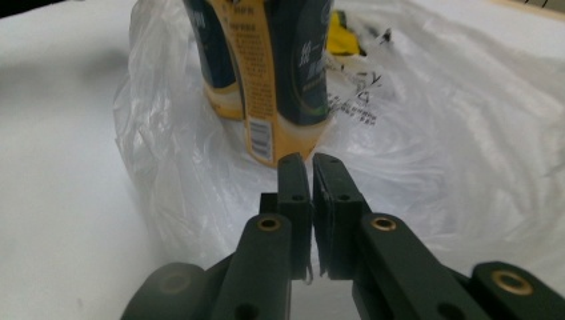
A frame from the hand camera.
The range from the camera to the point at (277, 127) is 0.16m.
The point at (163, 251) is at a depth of 0.17m.
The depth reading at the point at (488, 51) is 0.26m.
